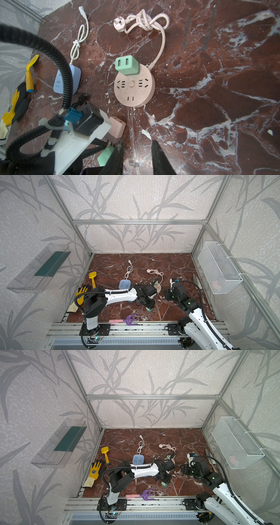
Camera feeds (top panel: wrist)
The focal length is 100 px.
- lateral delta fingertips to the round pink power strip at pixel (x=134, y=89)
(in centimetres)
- Something like 0.1 cm left.
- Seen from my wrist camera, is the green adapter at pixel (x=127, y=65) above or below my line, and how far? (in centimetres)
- A correction of 3.8 cm up.
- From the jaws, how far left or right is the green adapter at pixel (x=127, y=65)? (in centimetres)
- About 1.6 cm left, I think.
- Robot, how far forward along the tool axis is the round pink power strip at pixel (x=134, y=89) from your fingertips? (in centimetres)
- The round pink power strip at pixel (x=134, y=89): 14.1 cm.
